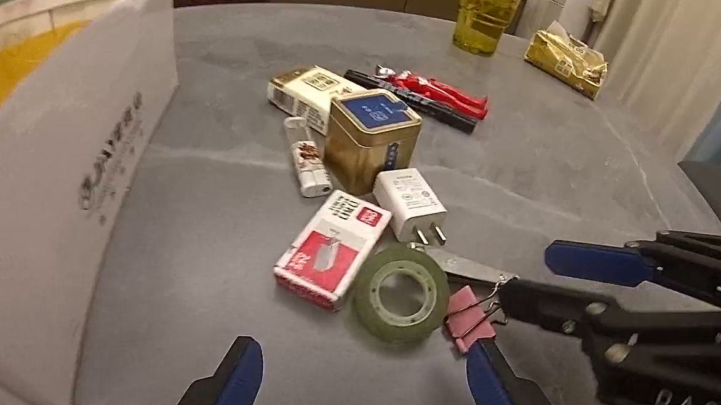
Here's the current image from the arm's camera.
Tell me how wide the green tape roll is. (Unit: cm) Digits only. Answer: 4.8
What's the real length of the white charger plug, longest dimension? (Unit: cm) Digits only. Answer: 4.7
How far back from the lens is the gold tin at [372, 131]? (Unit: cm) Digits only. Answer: 21.8
